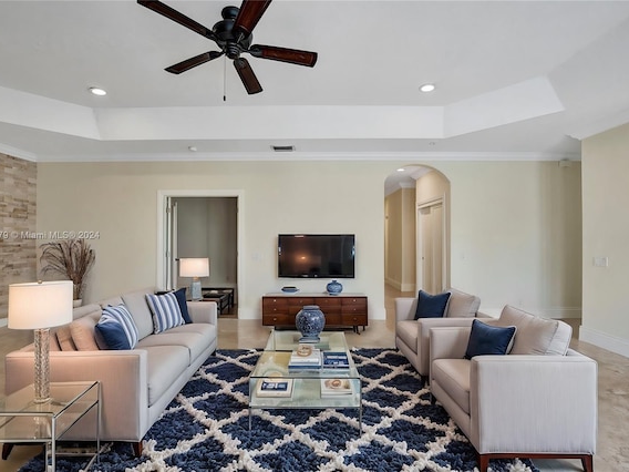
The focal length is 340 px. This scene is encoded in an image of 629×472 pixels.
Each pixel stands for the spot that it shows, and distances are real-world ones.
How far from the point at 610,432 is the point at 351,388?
1.78 meters

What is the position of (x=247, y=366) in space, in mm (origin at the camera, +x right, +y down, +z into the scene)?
(-682, 1322, 3435)

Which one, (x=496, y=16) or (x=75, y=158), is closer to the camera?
(x=496, y=16)

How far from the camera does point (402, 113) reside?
452 cm

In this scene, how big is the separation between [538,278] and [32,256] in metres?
8.31

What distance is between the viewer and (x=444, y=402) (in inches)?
93.7

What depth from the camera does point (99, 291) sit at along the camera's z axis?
5.55 meters

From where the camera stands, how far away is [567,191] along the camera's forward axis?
5.60 m

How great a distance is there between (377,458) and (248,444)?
2.61 ft

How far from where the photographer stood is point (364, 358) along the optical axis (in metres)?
3.67

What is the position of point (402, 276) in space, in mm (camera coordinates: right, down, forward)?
(2261, 1038, 8719)

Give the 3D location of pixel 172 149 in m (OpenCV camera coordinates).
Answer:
(-2.18, -1.33, 5.16)

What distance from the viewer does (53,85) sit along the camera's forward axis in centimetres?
380

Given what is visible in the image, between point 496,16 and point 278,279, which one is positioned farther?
point 278,279

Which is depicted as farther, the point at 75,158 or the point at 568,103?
the point at 75,158

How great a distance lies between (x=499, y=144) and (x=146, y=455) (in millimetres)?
5550

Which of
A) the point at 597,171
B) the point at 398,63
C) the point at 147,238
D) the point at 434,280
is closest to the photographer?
the point at 398,63

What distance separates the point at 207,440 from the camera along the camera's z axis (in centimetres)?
218

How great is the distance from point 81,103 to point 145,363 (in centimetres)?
392

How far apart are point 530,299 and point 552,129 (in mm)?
2734

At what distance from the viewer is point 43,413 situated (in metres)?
1.70

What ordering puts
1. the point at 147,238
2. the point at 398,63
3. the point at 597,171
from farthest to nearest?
the point at 147,238 > the point at 597,171 > the point at 398,63

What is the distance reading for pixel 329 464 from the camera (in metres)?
1.95
